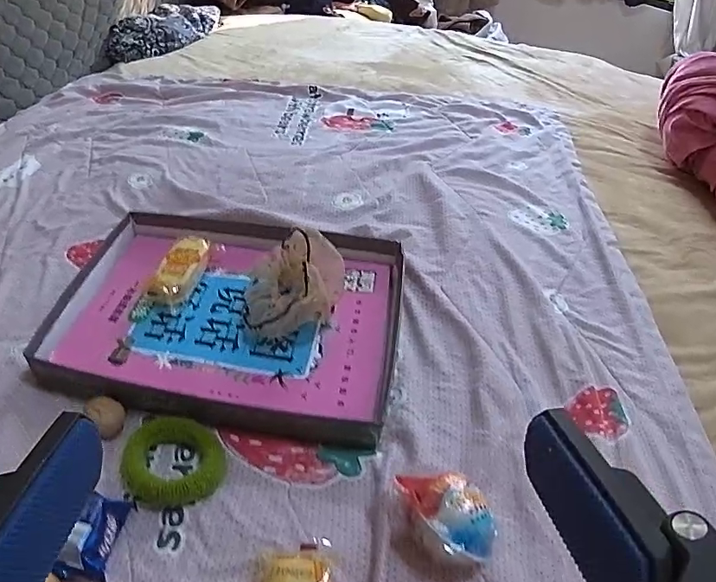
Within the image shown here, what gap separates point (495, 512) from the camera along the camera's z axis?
341 millimetres

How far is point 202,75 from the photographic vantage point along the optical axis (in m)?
1.030

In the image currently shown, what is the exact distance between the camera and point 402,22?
6.665ft

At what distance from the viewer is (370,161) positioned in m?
0.711

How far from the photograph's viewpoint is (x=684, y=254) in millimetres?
624

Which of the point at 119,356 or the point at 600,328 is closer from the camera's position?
the point at 119,356

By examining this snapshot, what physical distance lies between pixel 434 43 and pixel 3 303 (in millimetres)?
1292

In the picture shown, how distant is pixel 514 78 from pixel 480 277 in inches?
33.23

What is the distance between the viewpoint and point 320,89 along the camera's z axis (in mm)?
921

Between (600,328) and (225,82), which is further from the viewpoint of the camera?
(225,82)

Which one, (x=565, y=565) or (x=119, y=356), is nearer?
(x=565, y=565)

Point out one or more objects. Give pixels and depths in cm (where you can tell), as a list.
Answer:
- shallow dark tray [79, 379]: 38.2 cm
- green ring [171, 461]
- yellow snack pack [176, 266]: 48.8 cm
- red-blue wrapped snack [448, 514]: 29.5 cm
- blue packet [97, 534]: 28.1 cm

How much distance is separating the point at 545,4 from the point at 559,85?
1637mm

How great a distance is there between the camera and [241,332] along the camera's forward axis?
464 millimetres

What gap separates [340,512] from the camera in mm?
338

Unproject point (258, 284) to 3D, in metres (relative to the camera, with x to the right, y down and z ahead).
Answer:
(-0.088, -0.006, 0.468)

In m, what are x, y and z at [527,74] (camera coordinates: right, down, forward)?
(0.433, -0.535, 1.211)

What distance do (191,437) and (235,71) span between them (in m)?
0.928
